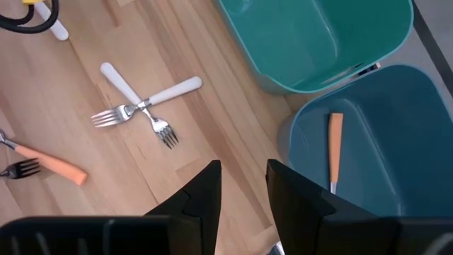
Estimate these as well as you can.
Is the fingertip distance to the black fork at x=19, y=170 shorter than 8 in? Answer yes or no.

No.

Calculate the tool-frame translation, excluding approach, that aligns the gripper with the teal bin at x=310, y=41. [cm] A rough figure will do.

Right: 13 cm / up: 6 cm.

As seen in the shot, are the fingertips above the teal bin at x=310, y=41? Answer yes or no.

No.

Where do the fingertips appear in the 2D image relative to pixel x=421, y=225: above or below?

Above.

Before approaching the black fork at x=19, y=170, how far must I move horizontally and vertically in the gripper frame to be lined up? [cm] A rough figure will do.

Left: 32 cm / down: 12 cm.

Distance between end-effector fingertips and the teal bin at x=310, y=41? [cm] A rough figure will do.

Approx. 33 cm.

